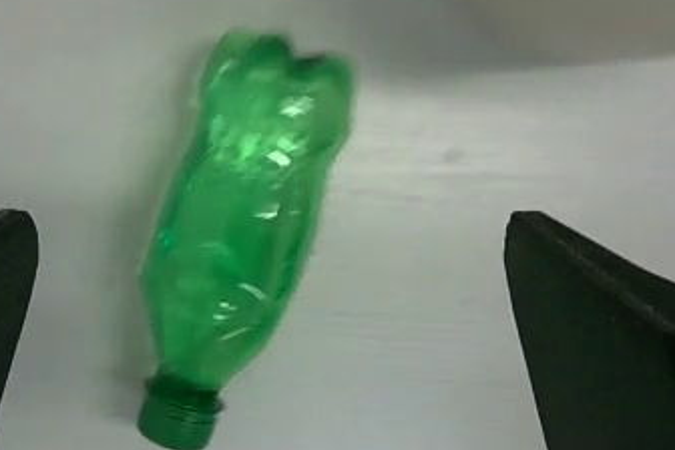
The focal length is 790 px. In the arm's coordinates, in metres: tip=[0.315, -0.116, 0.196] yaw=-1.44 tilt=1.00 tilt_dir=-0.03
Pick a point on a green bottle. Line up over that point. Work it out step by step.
Green bottle: pixel (228, 252)
Where the gripper would land: (191, 221)
Error right in the image ≈ 0.014 m
Error up in the image ≈ -0.012 m
Image right, in the arm's axes = (cos(yaw), sin(yaw)) = (cos(-1.44), sin(-1.44)) = (0.130, -0.991)
Image up, in the arm's axes = (-sin(yaw), cos(yaw)) = (0.991, 0.130)
Move = error right · image right + error up · image up = 0.014 · (0.130, -0.991) + (-0.012) · (0.991, 0.130) = (-0.010, -0.015) m
Target = tip + move = (0.315, -0.116) + (-0.010, -0.015) = (0.305, -0.131) m
Length of the move = √((-0.010)² + (-0.015)²) = 0.018 m
Lined up before moving (within 0.02 m)? 0.018 < 0.02, so yes
